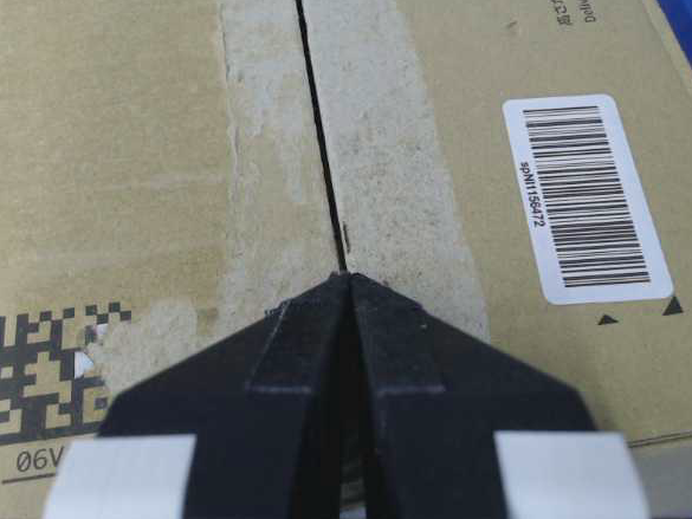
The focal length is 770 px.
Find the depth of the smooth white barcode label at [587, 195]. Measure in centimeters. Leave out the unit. 18.1
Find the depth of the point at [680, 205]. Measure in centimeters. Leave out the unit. 17.9
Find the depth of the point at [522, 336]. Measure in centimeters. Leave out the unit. 16.3
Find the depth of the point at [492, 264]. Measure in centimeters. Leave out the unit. 17.1
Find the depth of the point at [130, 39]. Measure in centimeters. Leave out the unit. 21.5
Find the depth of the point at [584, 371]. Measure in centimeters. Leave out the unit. 15.9
